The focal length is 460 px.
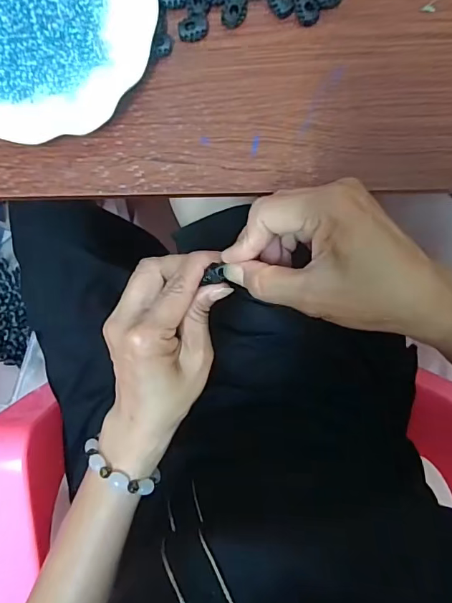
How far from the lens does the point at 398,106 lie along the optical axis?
0.366 m

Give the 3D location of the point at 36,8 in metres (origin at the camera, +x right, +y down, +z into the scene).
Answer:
(-0.139, -0.214, 0.328)

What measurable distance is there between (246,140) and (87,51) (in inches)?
5.39

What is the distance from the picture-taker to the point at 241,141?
0.362 meters

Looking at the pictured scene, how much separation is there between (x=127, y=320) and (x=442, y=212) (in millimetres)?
752

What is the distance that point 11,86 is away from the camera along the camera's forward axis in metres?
0.336

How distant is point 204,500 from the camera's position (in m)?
0.412

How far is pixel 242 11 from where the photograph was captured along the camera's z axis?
1.158 feet

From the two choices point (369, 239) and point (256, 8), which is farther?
point (256, 8)

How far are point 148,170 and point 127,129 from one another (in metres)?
0.037

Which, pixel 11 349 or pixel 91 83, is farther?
pixel 11 349

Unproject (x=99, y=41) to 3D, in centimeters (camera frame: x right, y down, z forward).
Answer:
(-9.6, -19.6, 34.2)

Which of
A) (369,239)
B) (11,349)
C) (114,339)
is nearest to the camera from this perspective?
(369,239)

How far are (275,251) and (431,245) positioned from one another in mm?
677

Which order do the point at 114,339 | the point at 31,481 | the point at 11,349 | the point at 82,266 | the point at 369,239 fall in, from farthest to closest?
1. the point at 11,349
2. the point at 82,266
3. the point at 31,481
4. the point at 114,339
5. the point at 369,239

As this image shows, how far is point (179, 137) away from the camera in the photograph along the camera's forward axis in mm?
362

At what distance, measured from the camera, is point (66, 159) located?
356mm

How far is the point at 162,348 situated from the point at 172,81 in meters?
0.219

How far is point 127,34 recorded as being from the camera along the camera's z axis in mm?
339

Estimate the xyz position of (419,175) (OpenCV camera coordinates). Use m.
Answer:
(0.150, -0.098, 0.372)

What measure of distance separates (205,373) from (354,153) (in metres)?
0.207

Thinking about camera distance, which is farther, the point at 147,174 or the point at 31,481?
the point at 31,481

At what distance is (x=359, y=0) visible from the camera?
35.7 centimetres
